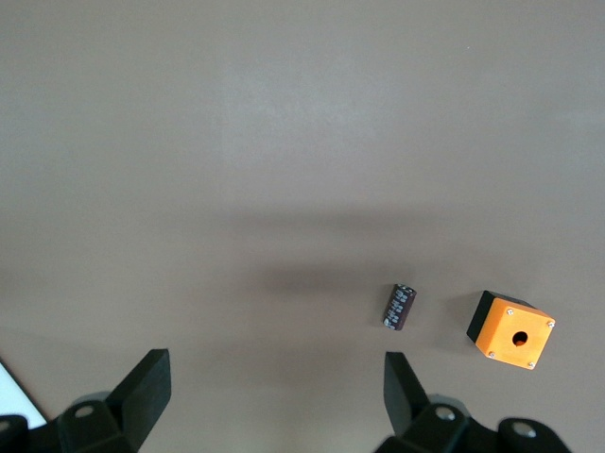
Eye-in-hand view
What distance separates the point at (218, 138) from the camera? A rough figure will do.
Maybe 0.50 m.

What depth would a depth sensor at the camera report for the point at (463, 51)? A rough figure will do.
Around 0.47 m.

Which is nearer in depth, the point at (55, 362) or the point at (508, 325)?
Closer: the point at (508, 325)

